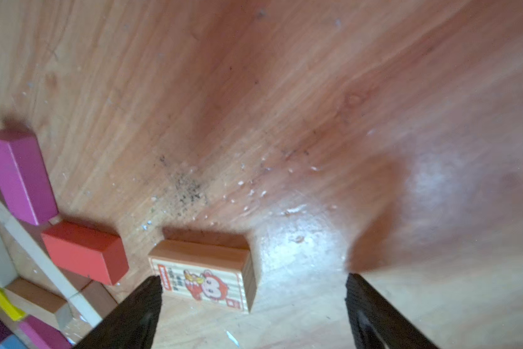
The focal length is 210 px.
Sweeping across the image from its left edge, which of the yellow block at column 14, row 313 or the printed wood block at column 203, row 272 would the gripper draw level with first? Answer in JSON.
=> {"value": "the yellow block"}
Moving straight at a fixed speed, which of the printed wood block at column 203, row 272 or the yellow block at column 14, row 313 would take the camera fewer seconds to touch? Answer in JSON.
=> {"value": "the printed wood block"}
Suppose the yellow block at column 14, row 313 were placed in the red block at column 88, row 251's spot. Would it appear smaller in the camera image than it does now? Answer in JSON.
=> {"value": "no"}
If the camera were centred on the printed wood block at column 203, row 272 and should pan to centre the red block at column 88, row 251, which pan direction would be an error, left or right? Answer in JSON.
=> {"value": "right"}
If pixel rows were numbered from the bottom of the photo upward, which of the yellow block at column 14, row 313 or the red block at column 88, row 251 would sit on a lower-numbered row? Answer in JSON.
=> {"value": "the yellow block"}
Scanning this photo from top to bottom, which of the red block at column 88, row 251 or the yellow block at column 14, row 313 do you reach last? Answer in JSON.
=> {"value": "the yellow block"}
